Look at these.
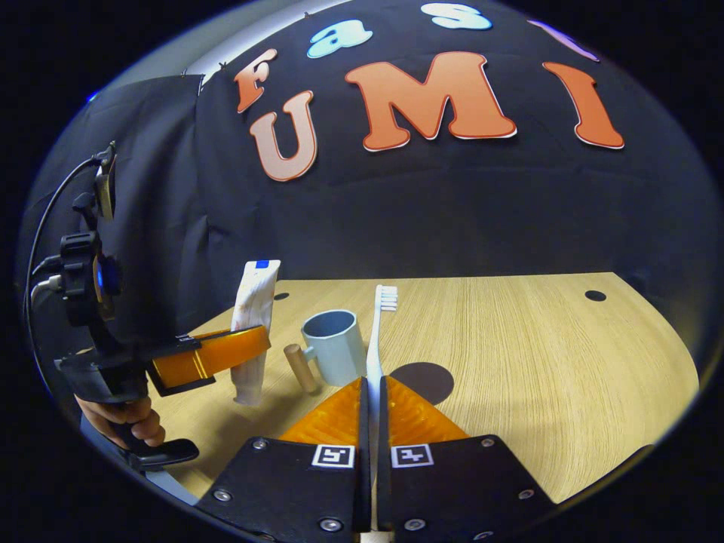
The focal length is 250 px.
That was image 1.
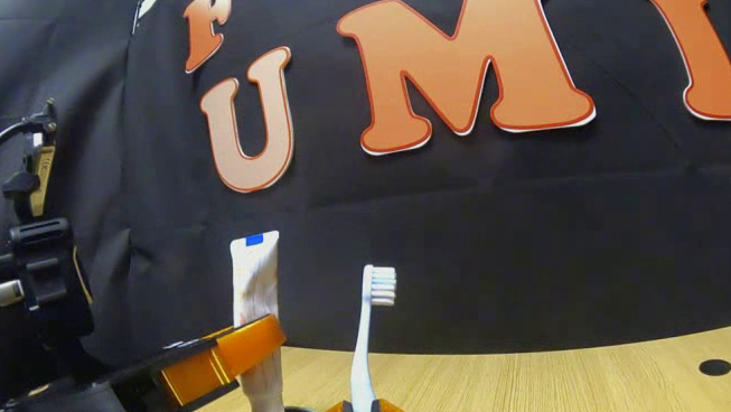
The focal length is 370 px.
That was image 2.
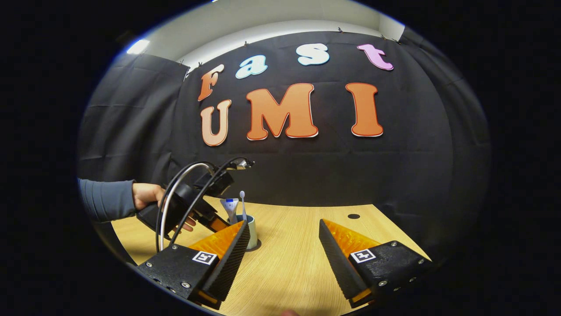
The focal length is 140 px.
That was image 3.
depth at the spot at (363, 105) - 18.4in
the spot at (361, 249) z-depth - 2.9in
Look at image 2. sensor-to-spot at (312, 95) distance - 22.7in
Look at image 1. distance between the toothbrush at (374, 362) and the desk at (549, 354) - 10.0in
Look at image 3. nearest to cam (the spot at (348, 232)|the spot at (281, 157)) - The spot at (348, 232)
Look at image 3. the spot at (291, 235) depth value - 14.1in
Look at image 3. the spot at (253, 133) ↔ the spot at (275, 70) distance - 15.7in
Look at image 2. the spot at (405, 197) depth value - 20.4in
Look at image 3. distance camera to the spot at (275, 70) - 22.7in
